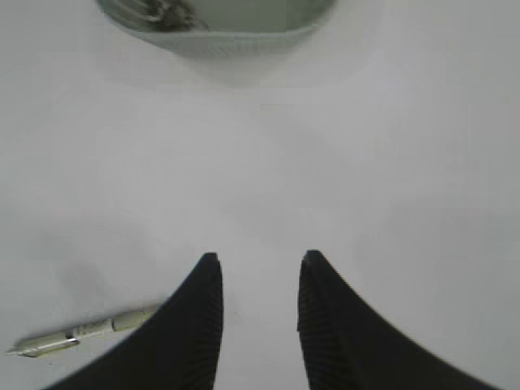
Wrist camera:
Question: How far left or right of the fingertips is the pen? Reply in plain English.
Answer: The sideways correction needed to align the end effector with the pen is 180 mm left.

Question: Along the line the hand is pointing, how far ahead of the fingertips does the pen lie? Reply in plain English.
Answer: The approach-axis offset between the TCP and the pen is 146 mm.

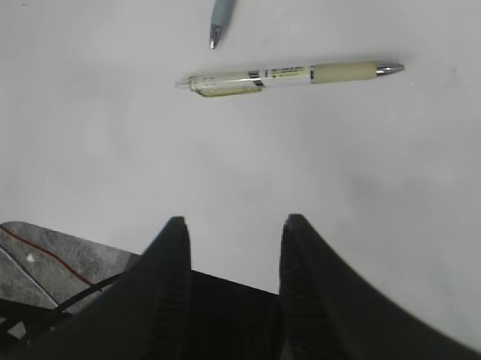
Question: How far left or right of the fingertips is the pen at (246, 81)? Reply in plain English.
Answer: The sideways correction needed to align the end effector with the pen at (246, 81) is 12 mm right.

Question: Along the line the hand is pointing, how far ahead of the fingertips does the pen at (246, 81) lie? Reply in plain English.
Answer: The approach-axis offset between the TCP and the pen at (246, 81) is 169 mm.

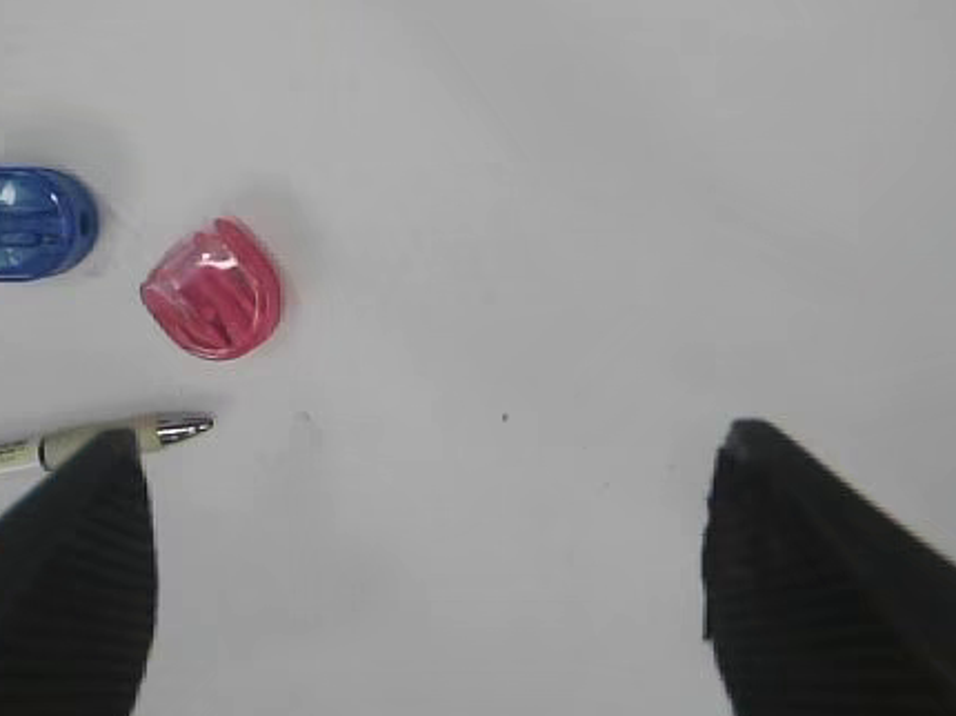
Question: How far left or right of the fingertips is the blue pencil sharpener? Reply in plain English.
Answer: The sideways correction needed to align the end effector with the blue pencil sharpener is 120 mm left.

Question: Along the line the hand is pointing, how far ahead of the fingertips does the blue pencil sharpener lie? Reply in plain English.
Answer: The approach-axis offset between the TCP and the blue pencil sharpener is 217 mm.

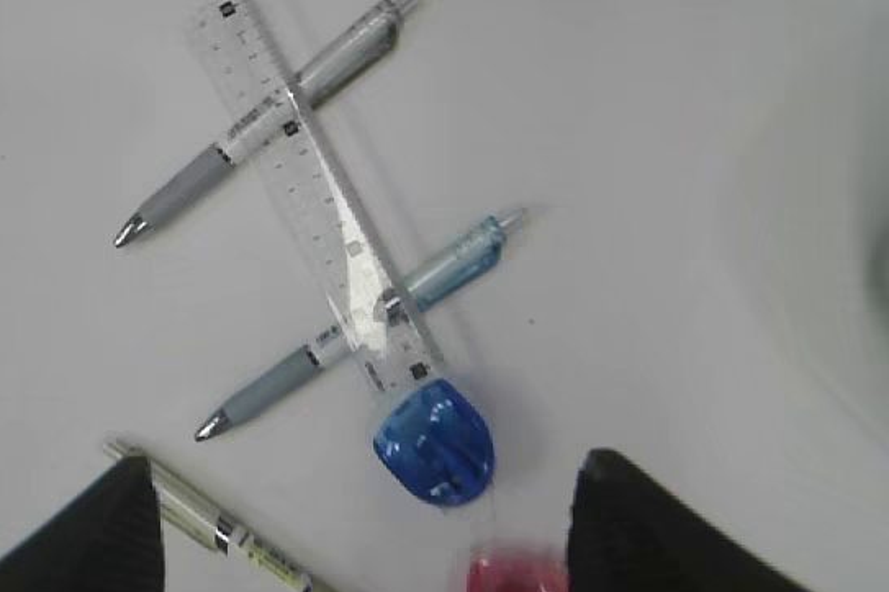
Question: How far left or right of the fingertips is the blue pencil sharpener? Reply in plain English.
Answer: The sideways correction needed to align the end effector with the blue pencil sharpener is 29 mm right.

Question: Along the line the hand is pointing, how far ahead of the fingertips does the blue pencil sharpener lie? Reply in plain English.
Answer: The approach-axis offset between the TCP and the blue pencil sharpener is 139 mm.

